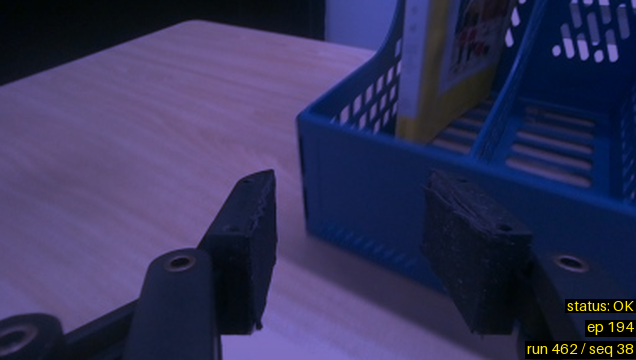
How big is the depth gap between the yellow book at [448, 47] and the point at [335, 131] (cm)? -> Roughly 8.9 centimetres
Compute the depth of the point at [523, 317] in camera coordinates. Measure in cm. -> Roughly 6.9 centimetres
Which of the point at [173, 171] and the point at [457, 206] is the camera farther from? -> The point at [173, 171]
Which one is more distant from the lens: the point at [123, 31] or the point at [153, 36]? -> The point at [123, 31]
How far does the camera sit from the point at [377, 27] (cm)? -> Roughly 181.7 centimetres
